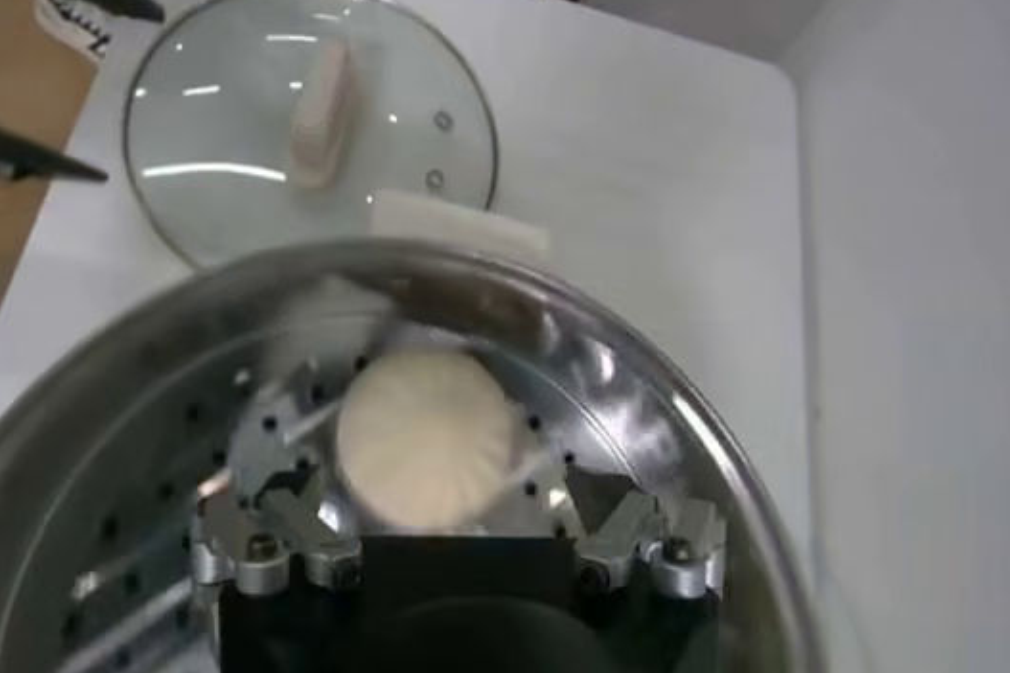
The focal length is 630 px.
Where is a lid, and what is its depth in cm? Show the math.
Location: (223, 79)
Edges: (125, 144), (473, 78)
Size in pixels = sqrt((473 - 125)^2 + (144 - 78)^2) = 354 px
Physical size ≈ 27.7 cm
Depth = focal length * physical size / size in pixels = 630 * 27.7 / 354 = 49.3 cm
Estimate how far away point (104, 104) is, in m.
0.46
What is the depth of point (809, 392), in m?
0.50
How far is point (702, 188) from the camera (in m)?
0.54
